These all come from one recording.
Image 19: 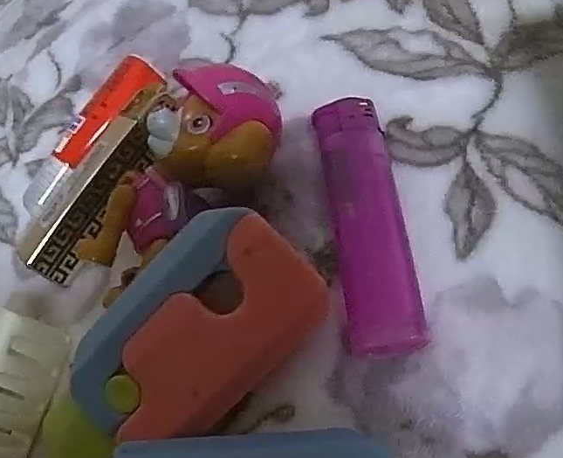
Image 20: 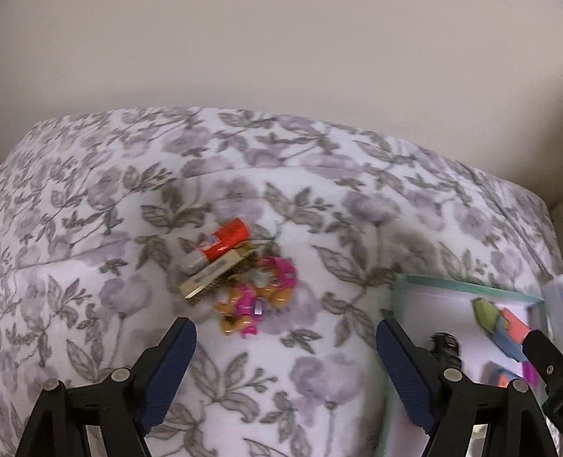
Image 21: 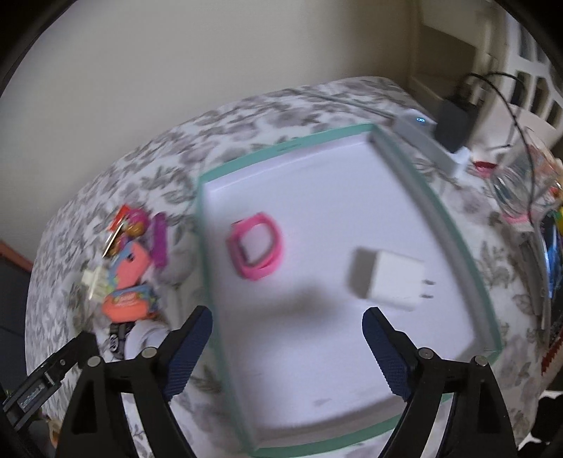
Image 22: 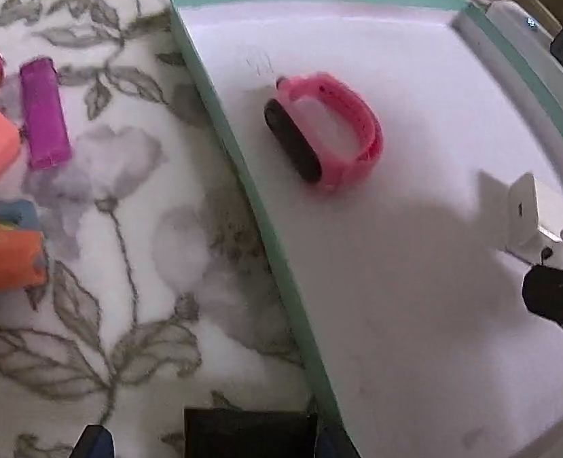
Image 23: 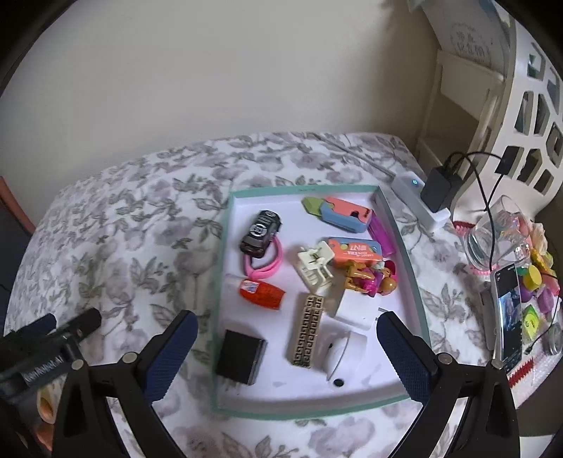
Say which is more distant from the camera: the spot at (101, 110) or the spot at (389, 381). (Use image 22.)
spot at (101, 110)
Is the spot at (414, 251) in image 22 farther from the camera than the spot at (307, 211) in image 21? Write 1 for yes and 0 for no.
0
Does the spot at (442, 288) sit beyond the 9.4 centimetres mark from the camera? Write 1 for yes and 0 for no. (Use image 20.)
1
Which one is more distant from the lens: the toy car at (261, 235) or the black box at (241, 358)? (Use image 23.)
toy car
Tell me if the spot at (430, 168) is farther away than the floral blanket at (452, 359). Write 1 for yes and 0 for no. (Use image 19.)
1
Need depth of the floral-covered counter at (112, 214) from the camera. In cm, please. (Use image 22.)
16.7
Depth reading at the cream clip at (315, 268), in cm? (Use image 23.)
22.1
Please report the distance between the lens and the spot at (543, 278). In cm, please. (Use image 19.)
12.5
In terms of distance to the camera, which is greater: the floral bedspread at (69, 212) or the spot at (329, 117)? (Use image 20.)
spot at (329, 117)
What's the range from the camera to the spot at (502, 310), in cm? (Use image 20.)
20.7
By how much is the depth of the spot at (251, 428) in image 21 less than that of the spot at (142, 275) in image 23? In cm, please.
13.5
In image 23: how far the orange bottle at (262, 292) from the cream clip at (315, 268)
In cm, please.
6.3
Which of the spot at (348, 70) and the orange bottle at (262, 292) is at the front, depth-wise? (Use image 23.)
orange bottle at (262, 292)
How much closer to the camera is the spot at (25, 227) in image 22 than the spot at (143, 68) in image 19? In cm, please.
6.7
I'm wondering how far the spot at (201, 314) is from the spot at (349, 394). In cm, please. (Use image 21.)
13.3
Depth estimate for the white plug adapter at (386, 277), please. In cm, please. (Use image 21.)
14.8
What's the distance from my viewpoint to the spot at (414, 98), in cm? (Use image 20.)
33.3
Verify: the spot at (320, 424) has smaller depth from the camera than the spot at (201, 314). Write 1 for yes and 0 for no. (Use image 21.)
0
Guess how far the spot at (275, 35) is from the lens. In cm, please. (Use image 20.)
31.1
